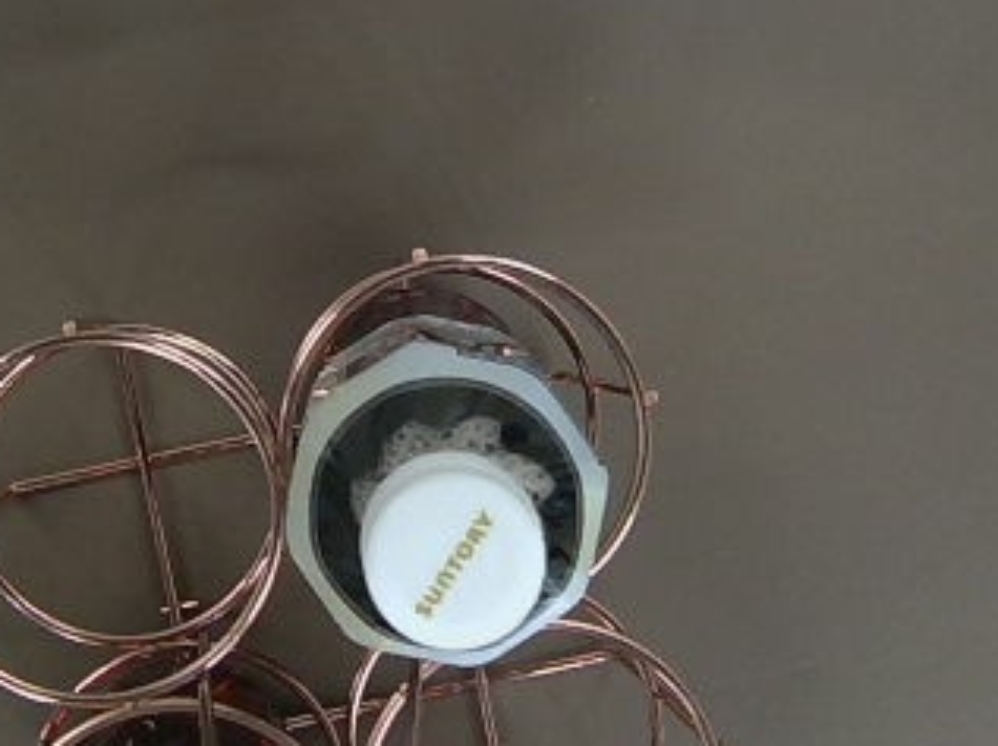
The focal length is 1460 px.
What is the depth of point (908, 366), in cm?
46.9
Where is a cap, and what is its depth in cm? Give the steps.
Pixel: (448, 527)
Endpoints: (421, 456), (484, 644)
Size in the image = sqrt((484 - 421)**2 + (644 - 456)**2) = 198 px
True size ~ 3.3 cm
Distance from the camera = focal length * true size / size in the image = 1460 * 3.3 / 198 = 24.3 cm
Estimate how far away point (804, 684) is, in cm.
46.5
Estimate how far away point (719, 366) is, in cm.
46.6
